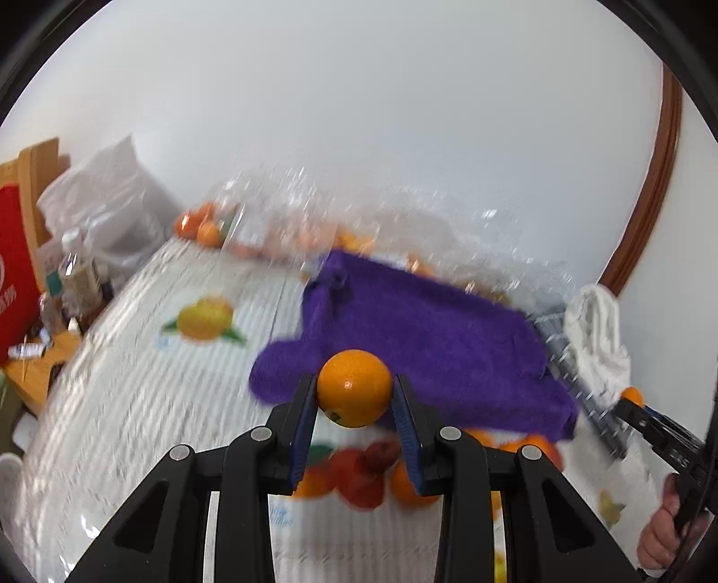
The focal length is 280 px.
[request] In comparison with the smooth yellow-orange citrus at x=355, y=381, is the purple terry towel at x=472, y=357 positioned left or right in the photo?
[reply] right
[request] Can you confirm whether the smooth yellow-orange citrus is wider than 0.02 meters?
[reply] yes
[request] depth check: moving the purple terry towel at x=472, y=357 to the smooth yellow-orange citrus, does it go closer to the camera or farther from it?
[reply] closer
